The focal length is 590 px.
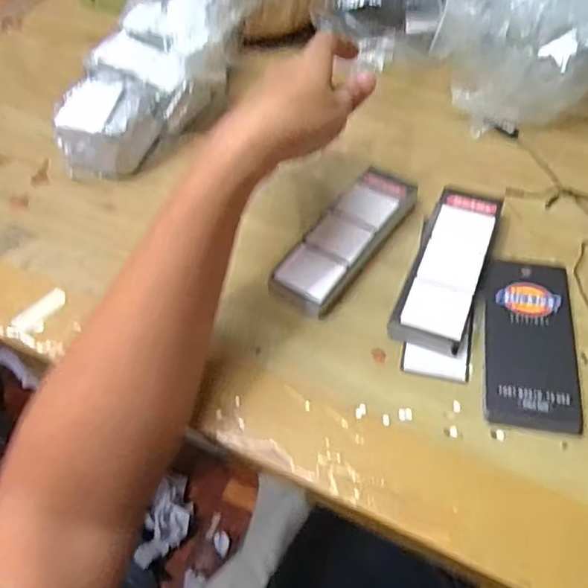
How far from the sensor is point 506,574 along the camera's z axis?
0.266 m

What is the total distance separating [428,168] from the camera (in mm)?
433

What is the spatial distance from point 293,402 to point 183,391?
0.066 metres

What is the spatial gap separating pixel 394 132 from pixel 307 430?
0.254 metres

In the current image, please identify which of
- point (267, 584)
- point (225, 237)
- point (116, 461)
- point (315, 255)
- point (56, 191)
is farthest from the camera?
point (267, 584)

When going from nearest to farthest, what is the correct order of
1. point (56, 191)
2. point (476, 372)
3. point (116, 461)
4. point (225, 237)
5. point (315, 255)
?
point (116, 461), point (225, 237), point (476, 372), point (315, 255), point (56, 191)

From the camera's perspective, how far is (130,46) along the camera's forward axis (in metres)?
0.445

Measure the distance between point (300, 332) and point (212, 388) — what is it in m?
0.062

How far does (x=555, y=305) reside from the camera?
0.348 m

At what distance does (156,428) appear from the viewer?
275 millimetres

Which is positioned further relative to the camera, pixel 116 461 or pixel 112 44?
pixel 112 44

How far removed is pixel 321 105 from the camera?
30.7 cm

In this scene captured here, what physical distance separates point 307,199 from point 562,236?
0.172m

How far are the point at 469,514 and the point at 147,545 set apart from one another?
0.926m

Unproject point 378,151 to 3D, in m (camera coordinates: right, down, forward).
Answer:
(0.064, -0.108, 0.445)

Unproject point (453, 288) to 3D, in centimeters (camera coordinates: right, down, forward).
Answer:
(9.4, -0.3, 34.6)

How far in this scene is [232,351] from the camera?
0.341m

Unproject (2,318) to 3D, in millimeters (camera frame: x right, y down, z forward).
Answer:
(-184, 15, 371)

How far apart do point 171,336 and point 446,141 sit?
278 mm

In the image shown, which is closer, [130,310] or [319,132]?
[130,310]

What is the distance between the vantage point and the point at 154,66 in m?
0.443

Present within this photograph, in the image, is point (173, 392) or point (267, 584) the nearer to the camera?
point (173, 392)

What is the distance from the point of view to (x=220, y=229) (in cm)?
29.0
